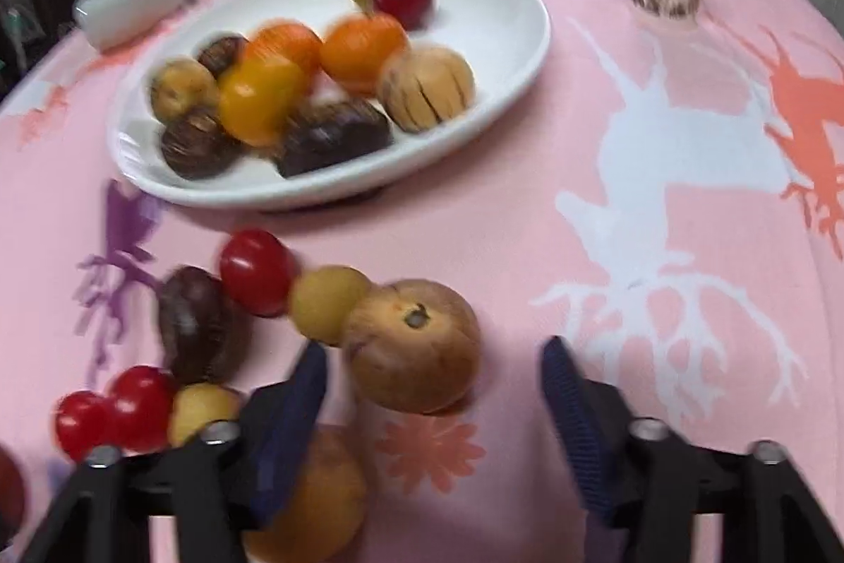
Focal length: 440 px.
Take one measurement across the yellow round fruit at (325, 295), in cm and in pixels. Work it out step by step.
Physical size ≈ 2.7 cm
Edges: (303, 335), (343, 265)
Size in pixels = √((343 − 303)² + (335 − 265)²) = 81 px
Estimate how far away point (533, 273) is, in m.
0.153
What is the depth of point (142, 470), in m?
0.064
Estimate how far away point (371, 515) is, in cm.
11.1
